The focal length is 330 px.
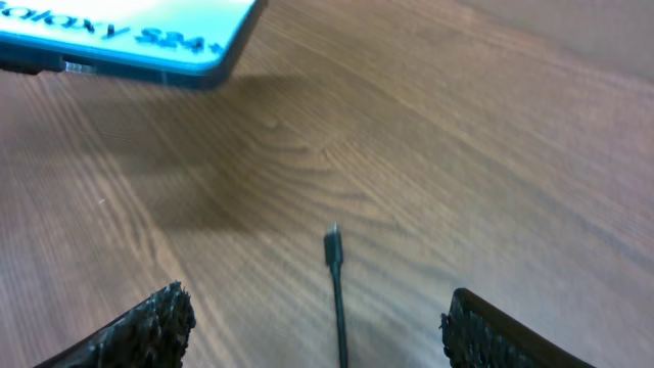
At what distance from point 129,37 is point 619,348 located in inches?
10.31

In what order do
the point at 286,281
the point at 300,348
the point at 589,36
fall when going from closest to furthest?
1. the point at 300,348
2. the point at 286,281
3. the point at 589,36

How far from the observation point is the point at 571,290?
192 millimetres

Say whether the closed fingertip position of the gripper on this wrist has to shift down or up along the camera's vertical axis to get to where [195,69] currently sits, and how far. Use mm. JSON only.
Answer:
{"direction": "up", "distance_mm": 66}

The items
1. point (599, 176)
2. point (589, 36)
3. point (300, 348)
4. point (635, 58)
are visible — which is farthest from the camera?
point (589, 36)

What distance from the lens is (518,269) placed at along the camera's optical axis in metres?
0.201

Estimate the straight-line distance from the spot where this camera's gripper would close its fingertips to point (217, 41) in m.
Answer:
0.085

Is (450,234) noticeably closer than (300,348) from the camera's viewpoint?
No

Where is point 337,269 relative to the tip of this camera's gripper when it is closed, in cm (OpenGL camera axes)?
(0.9, -2.0, -11.4)

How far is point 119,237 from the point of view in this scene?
0.771 feet

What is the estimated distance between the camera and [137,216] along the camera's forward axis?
0.244 m

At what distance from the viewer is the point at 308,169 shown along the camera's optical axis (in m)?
0.256

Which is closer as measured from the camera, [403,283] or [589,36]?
[403,283]

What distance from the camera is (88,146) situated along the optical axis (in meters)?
0.289

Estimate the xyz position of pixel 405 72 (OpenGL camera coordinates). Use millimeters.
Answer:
(77, 104, -312)

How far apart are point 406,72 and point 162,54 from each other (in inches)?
10.25

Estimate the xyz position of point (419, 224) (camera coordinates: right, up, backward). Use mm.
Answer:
(64, -28, -223)

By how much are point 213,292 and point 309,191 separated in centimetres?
9.3

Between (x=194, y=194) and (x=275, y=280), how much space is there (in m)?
0.095

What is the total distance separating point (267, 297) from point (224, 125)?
0.517ft

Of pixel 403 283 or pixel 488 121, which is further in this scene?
pixel 488 121

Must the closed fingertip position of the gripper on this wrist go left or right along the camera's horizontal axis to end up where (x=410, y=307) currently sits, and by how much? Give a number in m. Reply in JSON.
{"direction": "right", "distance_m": 0.051}

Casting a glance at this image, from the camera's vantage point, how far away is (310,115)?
288 mm

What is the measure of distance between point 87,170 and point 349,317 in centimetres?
24.4

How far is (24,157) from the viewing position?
28.8 cm

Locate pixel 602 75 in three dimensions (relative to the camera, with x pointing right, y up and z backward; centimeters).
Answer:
(24.7, 9.5, -29.1)

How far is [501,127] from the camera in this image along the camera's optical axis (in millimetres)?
265
